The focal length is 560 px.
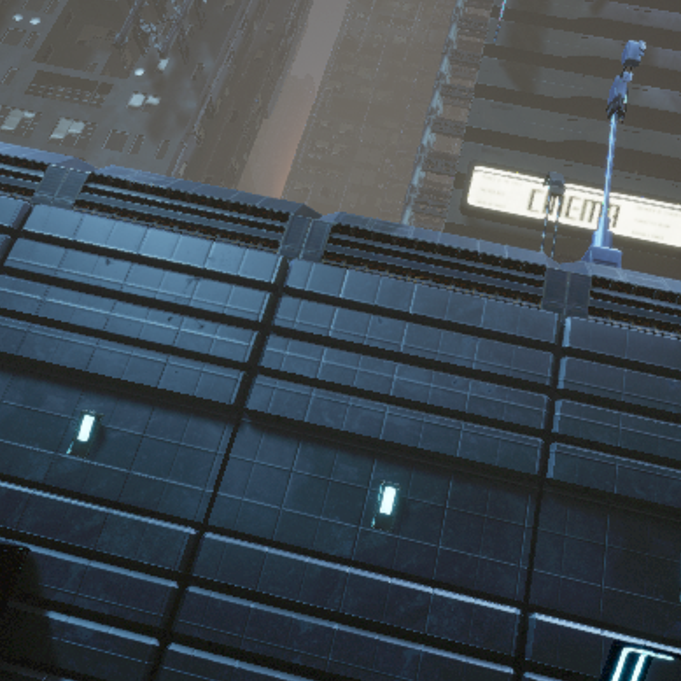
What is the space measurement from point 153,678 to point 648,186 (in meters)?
29.1

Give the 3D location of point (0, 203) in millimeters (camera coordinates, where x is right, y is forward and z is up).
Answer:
(-7568, 13190, 2978)

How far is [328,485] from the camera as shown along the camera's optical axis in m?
10.5

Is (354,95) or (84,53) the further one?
(354,95)

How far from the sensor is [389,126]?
68.3m

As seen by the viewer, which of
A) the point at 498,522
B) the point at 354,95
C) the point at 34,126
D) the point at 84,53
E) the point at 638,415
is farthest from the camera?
the point at 354,95

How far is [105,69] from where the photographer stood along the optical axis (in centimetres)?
3773

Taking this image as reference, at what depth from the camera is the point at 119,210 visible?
13776mm

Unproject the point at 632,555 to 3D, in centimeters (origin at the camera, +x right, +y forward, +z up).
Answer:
(538, 977, -398)

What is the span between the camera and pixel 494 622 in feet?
30.1

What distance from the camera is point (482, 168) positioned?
2717cm

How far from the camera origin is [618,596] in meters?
9.48

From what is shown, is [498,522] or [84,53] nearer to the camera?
[498,522]

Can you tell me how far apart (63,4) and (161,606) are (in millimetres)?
40420

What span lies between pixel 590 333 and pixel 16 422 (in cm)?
1170

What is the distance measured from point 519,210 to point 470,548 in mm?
20473

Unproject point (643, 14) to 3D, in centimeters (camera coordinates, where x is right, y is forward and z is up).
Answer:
(1711, 3265, 1814)

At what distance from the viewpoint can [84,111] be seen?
33.9 meters

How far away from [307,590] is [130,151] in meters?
29.6

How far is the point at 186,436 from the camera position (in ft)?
36.0

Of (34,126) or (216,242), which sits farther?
(34,126)

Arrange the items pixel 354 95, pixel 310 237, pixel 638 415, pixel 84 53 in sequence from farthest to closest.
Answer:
pixel 354 95 → pixel 84 53 → pixel 310 237 → pixel 638 415

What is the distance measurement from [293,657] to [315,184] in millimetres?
58242
